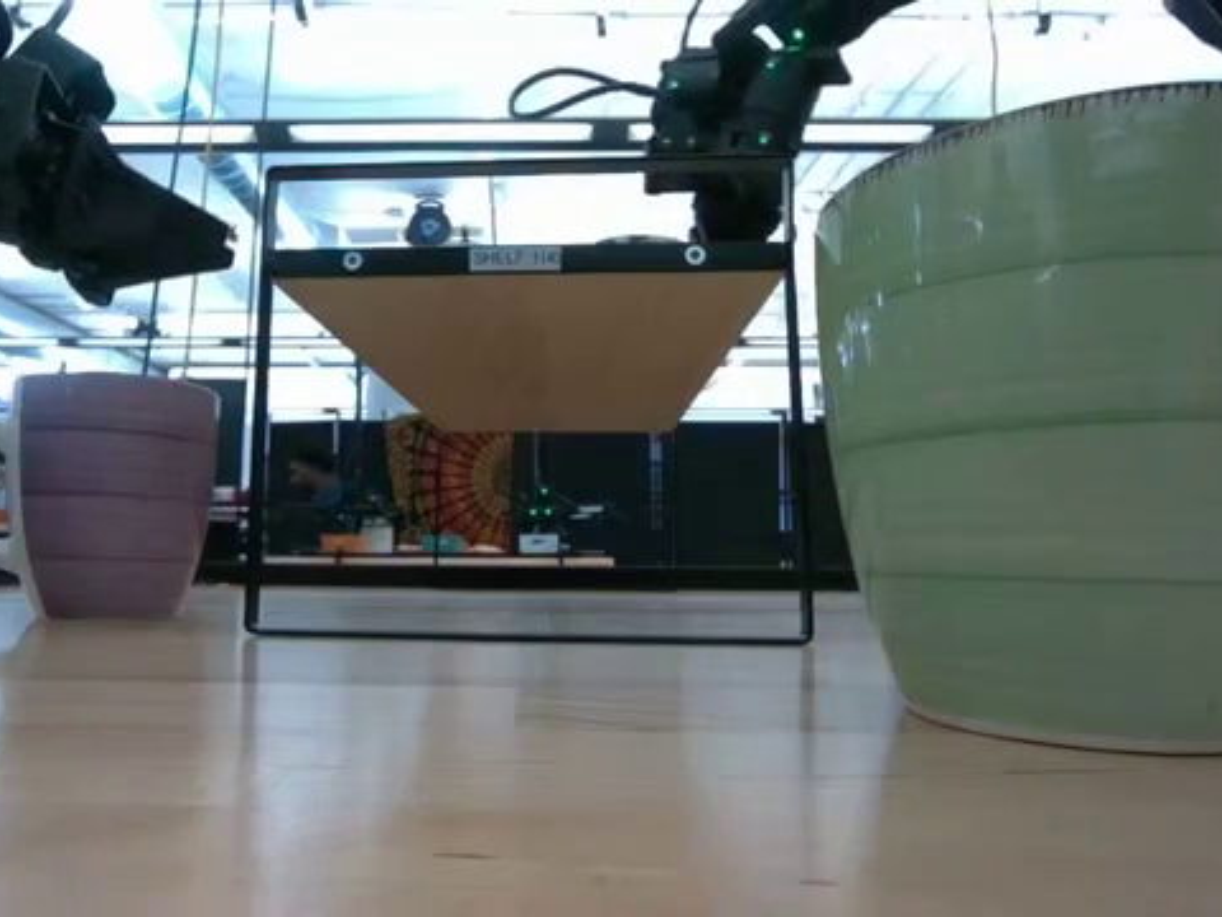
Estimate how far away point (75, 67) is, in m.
0.43
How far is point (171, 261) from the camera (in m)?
0.47
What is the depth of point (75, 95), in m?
0.44
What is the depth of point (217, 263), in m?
0.47
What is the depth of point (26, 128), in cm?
35.1
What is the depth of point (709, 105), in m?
0.67
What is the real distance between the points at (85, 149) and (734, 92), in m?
0.49
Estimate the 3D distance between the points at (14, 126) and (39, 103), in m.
0.02
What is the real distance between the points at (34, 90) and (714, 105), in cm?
49.9
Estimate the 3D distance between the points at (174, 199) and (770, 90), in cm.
44.5
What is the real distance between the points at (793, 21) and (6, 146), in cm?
54.1
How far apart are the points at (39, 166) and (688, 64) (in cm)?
51.0
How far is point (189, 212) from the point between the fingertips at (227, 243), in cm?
3.1
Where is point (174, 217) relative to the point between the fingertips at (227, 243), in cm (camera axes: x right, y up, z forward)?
-1.6, 0.5, -3.2
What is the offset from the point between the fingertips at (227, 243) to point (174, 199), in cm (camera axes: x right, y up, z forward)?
-1.7, 1.4, -3.1
